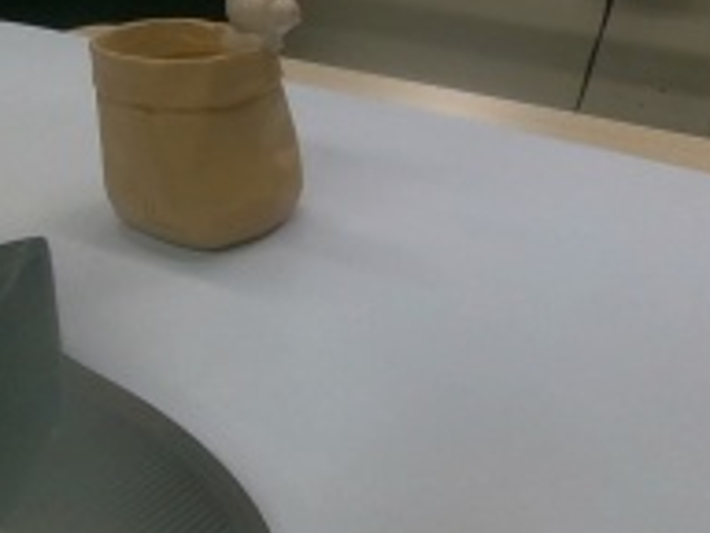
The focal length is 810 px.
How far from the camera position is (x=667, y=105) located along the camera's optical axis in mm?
1452

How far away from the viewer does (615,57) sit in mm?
1458

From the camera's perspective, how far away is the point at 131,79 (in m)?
0.297

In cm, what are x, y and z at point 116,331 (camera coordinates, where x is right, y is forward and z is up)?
(-8.2, 27.9, -2.2)

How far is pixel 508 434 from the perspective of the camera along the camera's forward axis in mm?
234

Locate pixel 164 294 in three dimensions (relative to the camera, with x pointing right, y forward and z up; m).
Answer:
(-0.070, 0.298, -0.010)

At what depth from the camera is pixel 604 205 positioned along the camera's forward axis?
358 mm

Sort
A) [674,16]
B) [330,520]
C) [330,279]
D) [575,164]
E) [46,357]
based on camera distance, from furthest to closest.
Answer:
[674,16] > [575,164] > [330,279] > [330,520] > [46,357]

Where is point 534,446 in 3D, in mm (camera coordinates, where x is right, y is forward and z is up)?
(51, 230, -50)

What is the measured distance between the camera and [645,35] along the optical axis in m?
1.411

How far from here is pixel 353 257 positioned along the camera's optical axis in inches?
12.67

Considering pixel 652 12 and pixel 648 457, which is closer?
pixel 648 457

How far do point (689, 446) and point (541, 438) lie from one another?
0.041 metres

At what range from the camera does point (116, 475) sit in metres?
0.223

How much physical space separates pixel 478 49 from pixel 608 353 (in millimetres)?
1416

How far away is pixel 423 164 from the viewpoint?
0.397 meters

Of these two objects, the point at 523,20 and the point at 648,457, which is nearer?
the point at 648,457

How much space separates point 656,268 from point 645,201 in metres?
0.059

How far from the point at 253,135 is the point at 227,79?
25 mm

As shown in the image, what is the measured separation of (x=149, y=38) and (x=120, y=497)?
20.8 cm

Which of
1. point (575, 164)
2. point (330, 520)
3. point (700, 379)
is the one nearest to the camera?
point (330, 520)

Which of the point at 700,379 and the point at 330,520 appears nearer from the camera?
the point at 330,520

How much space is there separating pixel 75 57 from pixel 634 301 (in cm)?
42.8
